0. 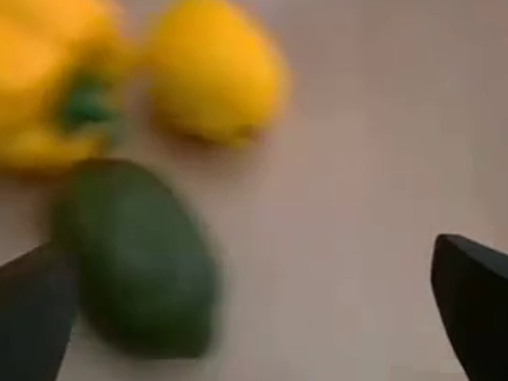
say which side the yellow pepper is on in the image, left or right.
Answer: left
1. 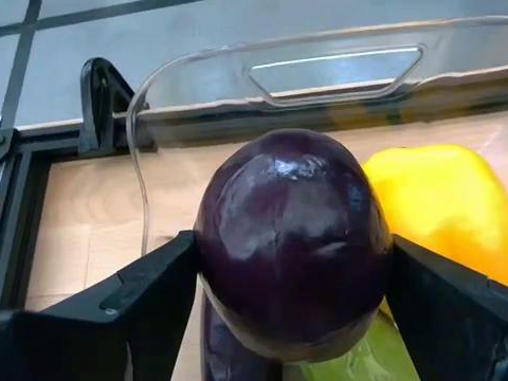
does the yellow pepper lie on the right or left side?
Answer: right
